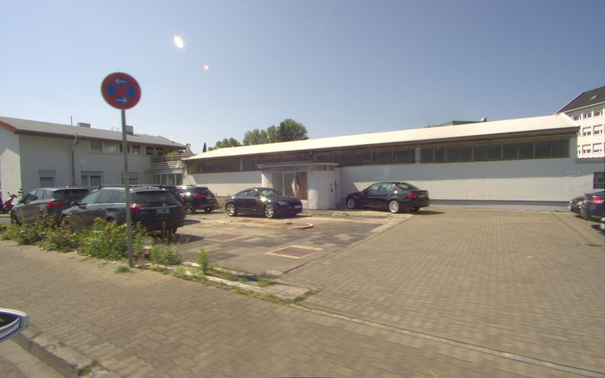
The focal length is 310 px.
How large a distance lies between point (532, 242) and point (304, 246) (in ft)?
19.8

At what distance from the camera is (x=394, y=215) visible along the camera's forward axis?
534 inches

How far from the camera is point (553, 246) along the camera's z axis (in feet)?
25.0

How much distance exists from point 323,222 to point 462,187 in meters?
8.41

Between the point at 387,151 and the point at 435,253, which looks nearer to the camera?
the point at 435,253

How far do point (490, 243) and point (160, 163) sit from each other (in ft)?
93.4

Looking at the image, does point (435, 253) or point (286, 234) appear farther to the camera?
point (286, 234)

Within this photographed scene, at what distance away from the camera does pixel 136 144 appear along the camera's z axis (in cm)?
2765

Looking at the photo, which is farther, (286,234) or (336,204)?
(336,204)

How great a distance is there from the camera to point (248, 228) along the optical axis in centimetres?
1112

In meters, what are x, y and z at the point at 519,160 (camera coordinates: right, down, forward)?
(10.20, -1.54, 14.54)

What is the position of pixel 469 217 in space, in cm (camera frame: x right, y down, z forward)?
(680, 91, 1265)

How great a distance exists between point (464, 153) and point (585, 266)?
11.1 m

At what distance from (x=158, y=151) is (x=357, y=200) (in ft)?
85.1

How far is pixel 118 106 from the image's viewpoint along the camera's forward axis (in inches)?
203

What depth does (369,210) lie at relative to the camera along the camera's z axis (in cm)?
1604

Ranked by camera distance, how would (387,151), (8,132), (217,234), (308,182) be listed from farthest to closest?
(8,132), (387,151), (308,182), (217,234)

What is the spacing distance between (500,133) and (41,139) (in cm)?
2980

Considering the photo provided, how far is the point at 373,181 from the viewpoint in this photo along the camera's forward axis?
60.3 ft

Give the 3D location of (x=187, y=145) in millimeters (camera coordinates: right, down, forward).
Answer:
(-10691, -4357, 28630)

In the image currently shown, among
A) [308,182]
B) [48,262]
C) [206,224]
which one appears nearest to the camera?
[48,262]

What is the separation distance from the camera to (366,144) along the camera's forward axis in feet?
59.9

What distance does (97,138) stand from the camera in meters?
24.9
